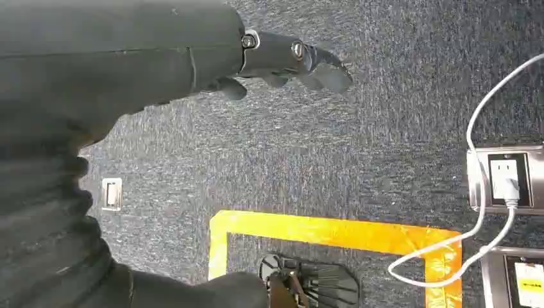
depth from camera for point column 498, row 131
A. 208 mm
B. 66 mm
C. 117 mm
A
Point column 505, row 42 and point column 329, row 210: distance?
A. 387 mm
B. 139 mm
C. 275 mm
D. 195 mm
D
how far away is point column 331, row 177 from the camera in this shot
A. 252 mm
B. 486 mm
A
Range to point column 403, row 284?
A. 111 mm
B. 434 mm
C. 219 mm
C
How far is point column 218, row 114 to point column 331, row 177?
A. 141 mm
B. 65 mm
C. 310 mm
A
